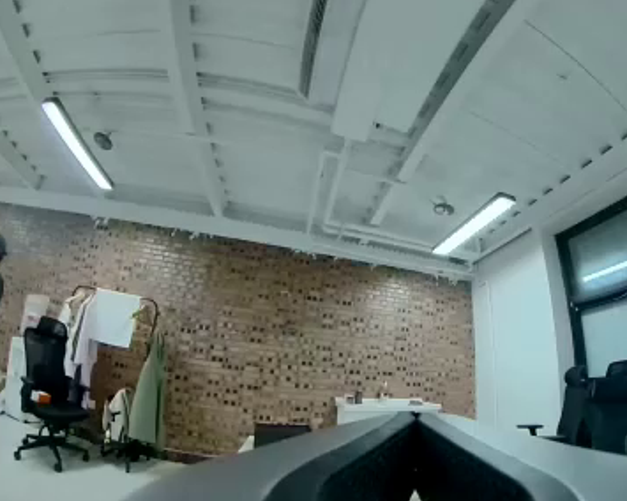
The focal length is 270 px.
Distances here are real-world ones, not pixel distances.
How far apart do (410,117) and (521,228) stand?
6.492 ft

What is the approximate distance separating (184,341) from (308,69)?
2.713 m

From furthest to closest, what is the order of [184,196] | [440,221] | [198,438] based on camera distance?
[184,196]
[440,221]
[198,438]

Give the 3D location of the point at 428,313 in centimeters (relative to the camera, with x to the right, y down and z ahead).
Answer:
(143.5, 79.8, 312.1)

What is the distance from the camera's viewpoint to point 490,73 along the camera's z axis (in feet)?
4.492

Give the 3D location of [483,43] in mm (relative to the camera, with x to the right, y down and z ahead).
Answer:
(826, -1229, 1127)

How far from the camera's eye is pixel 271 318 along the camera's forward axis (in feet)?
9.760

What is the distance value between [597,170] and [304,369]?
139.40 inches

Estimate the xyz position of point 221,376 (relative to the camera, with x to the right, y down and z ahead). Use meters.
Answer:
(-1.014, 1.259, 2.697)

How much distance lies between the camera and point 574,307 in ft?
5.775

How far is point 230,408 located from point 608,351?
3.793 meters

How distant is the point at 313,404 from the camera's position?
2.606 metres

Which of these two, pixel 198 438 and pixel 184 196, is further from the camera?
pixel 184 196

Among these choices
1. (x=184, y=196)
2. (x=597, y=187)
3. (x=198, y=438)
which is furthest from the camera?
(x=184, y=196)

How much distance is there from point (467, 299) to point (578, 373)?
6.724 feet

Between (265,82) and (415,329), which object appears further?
(415,329)

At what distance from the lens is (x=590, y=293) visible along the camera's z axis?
1.615 metres

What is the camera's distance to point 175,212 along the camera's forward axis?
11.154ft

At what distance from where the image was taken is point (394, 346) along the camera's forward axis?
2907mm

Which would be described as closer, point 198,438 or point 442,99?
point 442,99

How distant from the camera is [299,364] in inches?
109.45

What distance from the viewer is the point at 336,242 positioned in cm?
333.3

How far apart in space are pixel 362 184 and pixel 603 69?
227.9 centimetres
